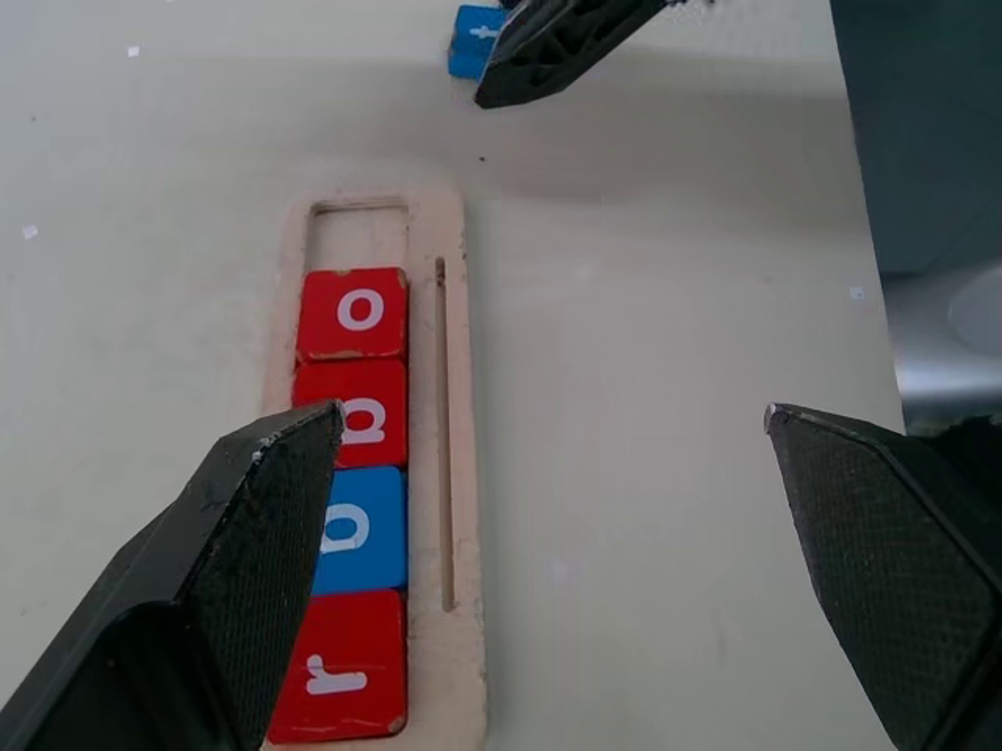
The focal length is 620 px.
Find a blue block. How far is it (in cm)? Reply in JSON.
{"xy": [364, 543], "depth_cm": 15.3}
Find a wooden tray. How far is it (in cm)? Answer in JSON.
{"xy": [409, 230], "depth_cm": 20.5}
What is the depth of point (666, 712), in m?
0.146
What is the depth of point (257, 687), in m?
0.070
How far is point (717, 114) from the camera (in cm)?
23.3
